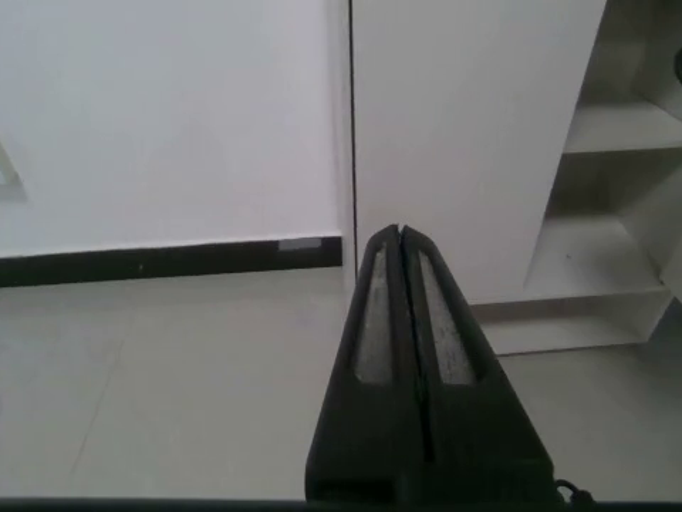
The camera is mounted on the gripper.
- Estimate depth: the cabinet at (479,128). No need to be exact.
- About 42 centimeters.
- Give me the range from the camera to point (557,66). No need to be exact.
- About 39 centimeters.
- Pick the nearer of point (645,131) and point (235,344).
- Point (645,131).
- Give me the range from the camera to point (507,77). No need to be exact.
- About 40 centimeters.
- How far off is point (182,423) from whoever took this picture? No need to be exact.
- About 58 centimeters.
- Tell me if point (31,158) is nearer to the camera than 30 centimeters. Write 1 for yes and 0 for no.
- 0
